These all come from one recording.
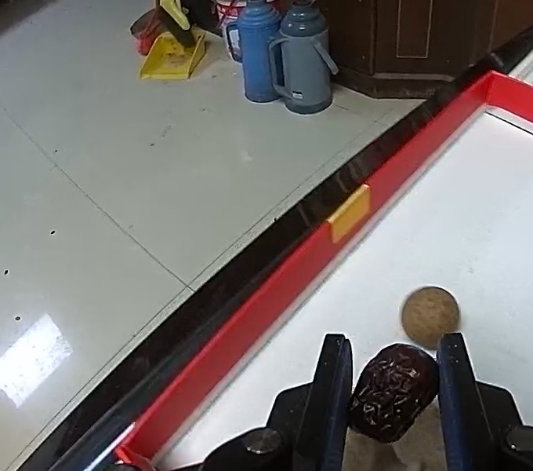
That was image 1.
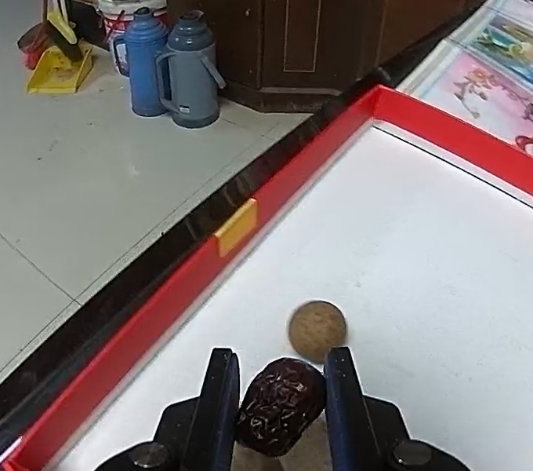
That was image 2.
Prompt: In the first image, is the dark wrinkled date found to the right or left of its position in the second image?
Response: right

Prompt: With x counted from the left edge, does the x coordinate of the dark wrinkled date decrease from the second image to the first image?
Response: no

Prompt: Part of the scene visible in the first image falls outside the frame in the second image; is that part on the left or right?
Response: left

